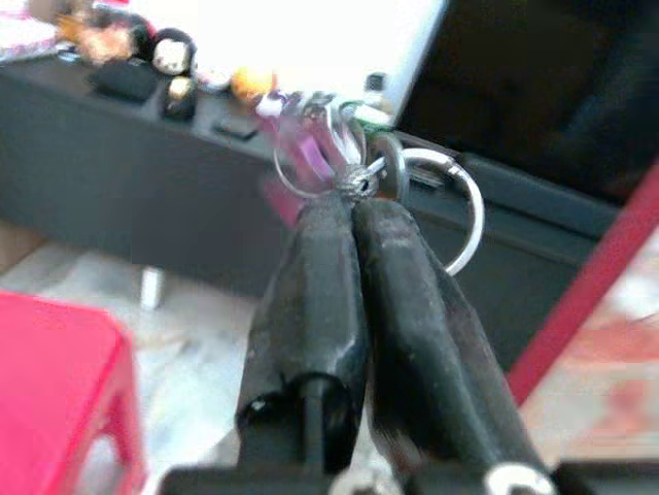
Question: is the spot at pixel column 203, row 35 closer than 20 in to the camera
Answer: No

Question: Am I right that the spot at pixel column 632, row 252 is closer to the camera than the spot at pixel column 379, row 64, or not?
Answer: Yes

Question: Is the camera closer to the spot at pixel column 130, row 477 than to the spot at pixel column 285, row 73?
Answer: Yes

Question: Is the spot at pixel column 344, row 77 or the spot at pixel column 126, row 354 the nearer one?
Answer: The spot at pixel column 126, row 354

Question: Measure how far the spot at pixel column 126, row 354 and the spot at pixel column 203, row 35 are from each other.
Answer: 33.4 in

